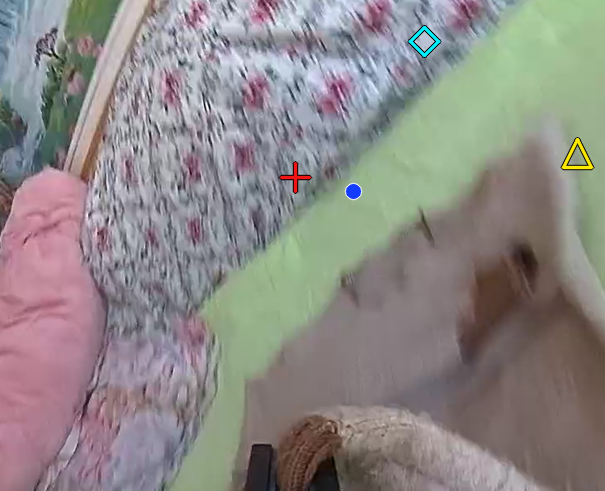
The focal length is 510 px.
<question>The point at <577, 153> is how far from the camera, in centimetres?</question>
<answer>34.9cm</answer>
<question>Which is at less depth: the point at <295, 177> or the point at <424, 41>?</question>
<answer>The point at <424, 41></answer>
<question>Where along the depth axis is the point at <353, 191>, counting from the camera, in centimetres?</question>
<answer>65.3cm</answer>
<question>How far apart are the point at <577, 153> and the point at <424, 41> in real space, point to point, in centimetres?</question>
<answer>23.9cm</answer>
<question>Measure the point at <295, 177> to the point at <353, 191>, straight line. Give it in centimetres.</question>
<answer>8.4cm</answer>
